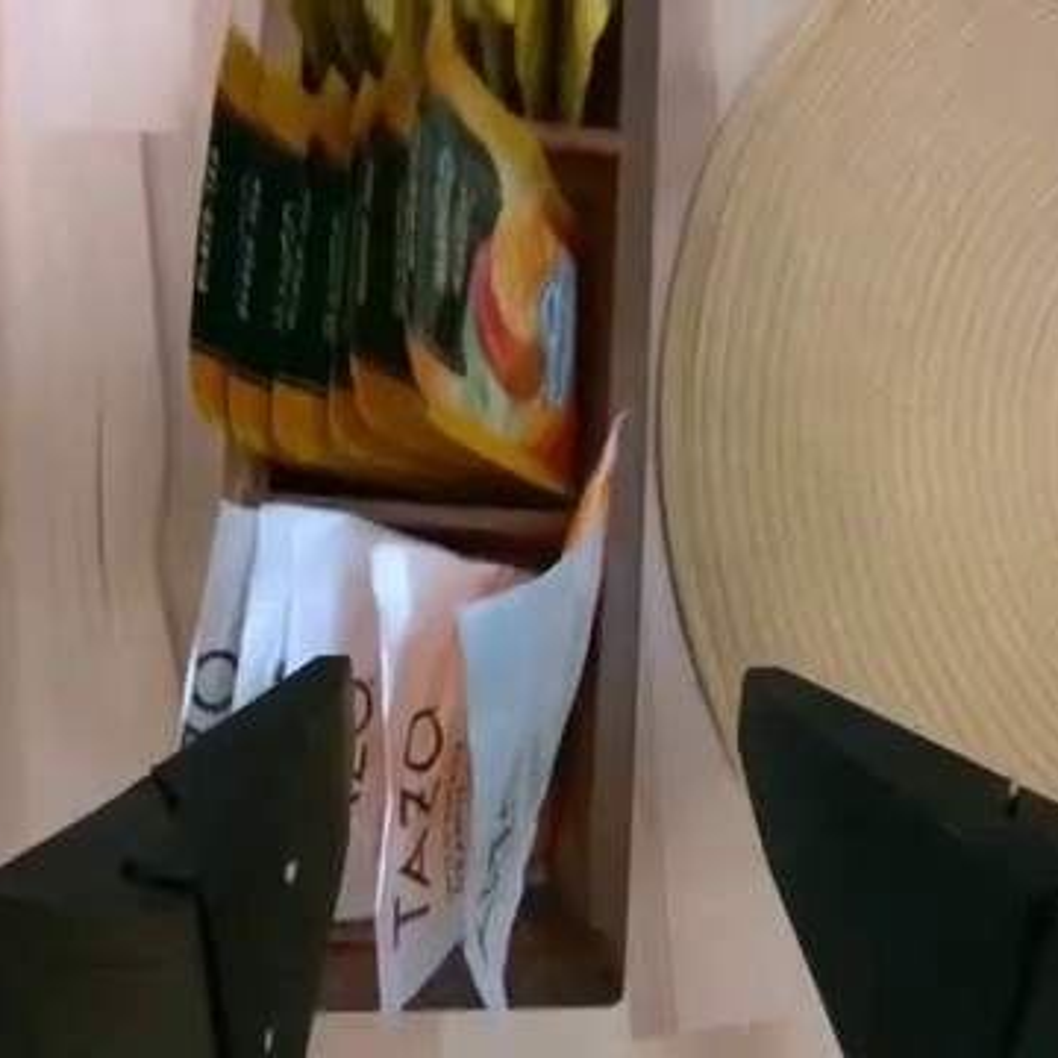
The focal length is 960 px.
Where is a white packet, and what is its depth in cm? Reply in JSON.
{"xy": [424, 577], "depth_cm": 15.1}
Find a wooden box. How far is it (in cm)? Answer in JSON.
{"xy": [504, 527], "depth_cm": 17.7}
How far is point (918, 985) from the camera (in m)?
0.072
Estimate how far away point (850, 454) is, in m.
0.242
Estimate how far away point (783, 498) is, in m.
0.239
